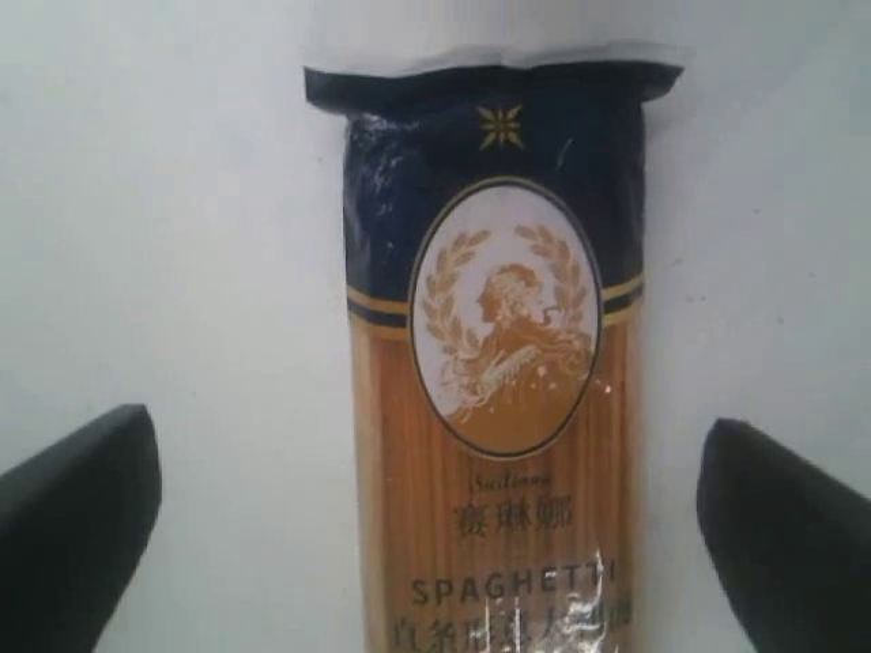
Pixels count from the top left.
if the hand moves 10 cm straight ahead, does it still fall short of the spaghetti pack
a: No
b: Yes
a
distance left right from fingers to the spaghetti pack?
Right: 1.6 cm
